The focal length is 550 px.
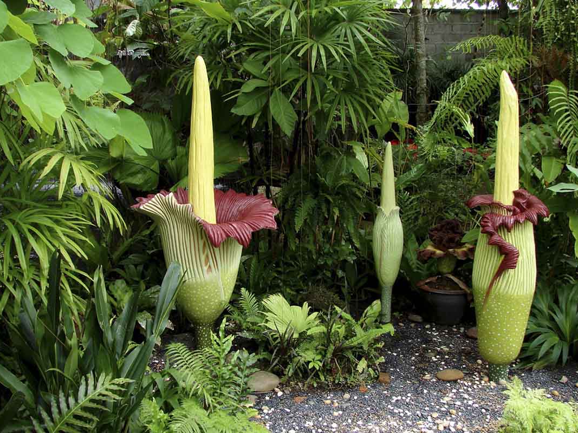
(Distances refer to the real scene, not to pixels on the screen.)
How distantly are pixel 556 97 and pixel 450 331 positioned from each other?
1.20 m

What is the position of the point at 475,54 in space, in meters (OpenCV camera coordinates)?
(1.80, -1.56, 5.27)

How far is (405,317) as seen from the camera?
2910 mm

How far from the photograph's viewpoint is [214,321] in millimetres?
2355

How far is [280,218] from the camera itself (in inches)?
111

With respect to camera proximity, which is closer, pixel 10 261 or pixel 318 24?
pixel 10 261

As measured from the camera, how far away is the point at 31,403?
1.46m

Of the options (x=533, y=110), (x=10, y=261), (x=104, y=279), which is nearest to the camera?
(x=10, y=261)

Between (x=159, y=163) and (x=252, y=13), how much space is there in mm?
837

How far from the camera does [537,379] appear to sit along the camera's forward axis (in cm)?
230

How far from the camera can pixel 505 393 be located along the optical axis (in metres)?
1.86

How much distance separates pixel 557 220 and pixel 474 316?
0.64 meters

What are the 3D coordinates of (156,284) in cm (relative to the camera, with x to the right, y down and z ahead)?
(-66, 34, 273)

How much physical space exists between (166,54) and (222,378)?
192 cm

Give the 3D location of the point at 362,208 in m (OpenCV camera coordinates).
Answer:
(0.38, -0.04, 2.84)

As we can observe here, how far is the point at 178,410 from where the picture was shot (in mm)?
1670

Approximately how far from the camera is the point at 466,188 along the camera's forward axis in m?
3.32

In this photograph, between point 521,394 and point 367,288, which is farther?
point 367,288

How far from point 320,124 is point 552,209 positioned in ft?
3.69

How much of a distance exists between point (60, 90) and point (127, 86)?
0.66 meters

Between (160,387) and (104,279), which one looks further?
(104,279)

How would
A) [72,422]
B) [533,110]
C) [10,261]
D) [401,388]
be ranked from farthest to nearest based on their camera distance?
[533,110], [401,388], [10,261], [72,422]

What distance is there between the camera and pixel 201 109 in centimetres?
199
